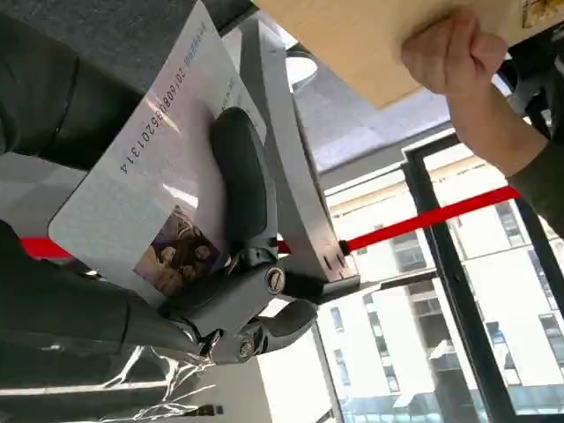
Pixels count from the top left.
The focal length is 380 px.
The point at 414,56 — depth (cm)?

42.8

Quick one: depth of the point at 456,91 (cm)?

43.6

how far apart the point at 414,56 and the point at 405,63
[cm]

2.3

Depth check: which is nearer the camera, the point at 405,63 or the point at 77,38?

point at 405,63

How far back from the lens is the point at 294,267 (cm)?

118.8

Check: the point at 434,19 nearer than 100 cm to camera? Yes or no?

yes

Length of the straight line joining the point at 77,38 and the point at 294,267 (cm)?

106.3

